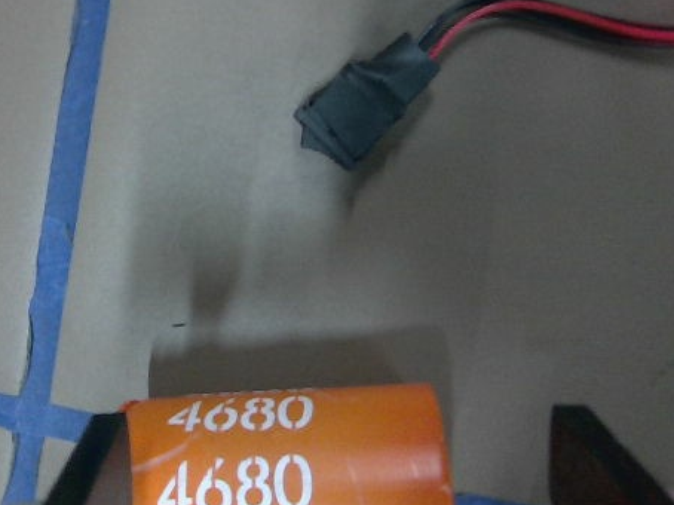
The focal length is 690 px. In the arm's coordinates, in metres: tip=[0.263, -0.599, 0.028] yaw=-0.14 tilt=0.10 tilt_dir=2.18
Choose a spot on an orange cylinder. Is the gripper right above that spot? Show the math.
Orange cylinder: pixel (299, 456)
Spot straight below the gripper: (333, 425)
Gap right in the picture ≈ -0.008 m
Gap up in the picture ≈ -0.005 m
Picture right, in the arm's axes = (cos(yaw), sin(yaw)) = (cos(-0.14), sin(-0.14)) = (0.990, -0.140)
Picture up, in the arm's axes = (-sin(yaw), cos(yaw)) = (0.140, 0.990)
Move = gap right · picture right + gap up · picture up = -0.008 · (0.990, -0.140) + (-0.005) · (0.140, 0.990) = (-0.009, -0.004) m
Goal = tip + move = (0.263, -0.599) + (-0.009, -0.004) = (0.254, -0.603) m
Length of the move = √((-0.009)² + (-0.004)²) = 0.010 m
Lined up (within 0.02 m)? 0.010 < 0.02, so yes
